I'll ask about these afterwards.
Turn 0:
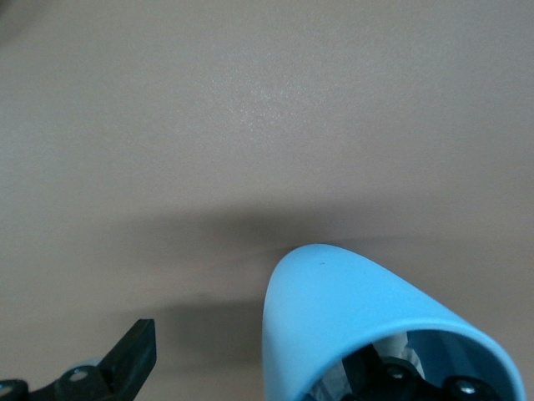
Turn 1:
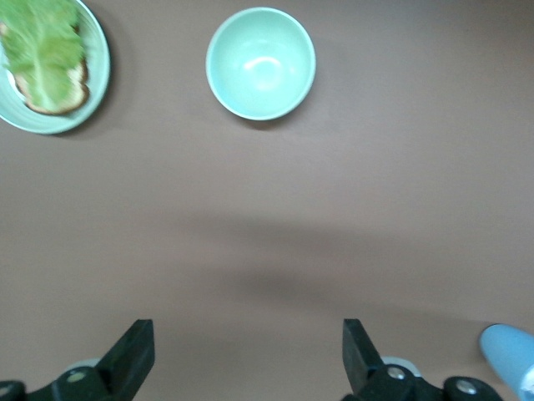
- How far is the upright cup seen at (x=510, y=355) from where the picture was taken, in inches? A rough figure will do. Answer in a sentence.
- The upright cup seen at (x=510, y=355) is at a depth of 16 inches.
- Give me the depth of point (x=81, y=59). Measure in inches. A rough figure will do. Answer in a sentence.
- The camera is separated from point (x=81, y=59) by 18 inches.
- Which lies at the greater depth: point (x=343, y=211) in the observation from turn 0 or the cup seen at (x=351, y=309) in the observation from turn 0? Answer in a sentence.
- Out of point (x=343, y=211) in the observation from turn 0 and the cup seen at (x=351, y=309) in the observation from turn 0, the one further from the camera is point (x=343, y=211) in the observation from turn 0.
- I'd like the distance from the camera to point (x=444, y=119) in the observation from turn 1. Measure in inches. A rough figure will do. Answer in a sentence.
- From the lens, point (x=444, y=119) in the observation from turn 1 is about 17 inches away.
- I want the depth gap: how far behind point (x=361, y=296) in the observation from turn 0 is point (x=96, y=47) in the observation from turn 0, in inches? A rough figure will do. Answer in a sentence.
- Seen from the camera, point (x=96, y=47) in the observation from turn 0 lies further off than point (x=361, y=296) in the observation from turn 0 by about 2 inches.
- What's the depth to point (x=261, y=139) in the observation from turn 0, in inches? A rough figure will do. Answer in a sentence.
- The camera depth at point (x=261, y=139) in the observation from turn 0 is 7 inches.
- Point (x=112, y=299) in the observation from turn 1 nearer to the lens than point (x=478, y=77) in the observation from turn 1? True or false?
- false
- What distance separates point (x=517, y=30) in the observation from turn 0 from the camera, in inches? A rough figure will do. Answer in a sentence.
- The z-distance from the camera to point (x=517, y=30) in the observation from turn 0 is 7 inches.
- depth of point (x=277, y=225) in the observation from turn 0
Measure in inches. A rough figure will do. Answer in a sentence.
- Measured from the camera, point (x=277, y=225) in the observation from turn 0 is 8 inches away.
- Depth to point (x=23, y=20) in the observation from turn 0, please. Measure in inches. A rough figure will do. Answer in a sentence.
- Seen from the camera, point (x=23, y=20) in the observation from turn 0 lies at a depth of 7 inches.
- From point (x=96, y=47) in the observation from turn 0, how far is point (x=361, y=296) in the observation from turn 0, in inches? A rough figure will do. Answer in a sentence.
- Measured in 3D, the distance from point (x=96, y=47) in the observation from turn 0 to point (x=361, y=296) in the observation from turn 0 is 8 inches.
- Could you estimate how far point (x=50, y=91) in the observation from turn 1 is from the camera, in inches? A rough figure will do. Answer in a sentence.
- The distance from the camera to point (x=50, y=91) in the observation from turn 1 is 17 inches.
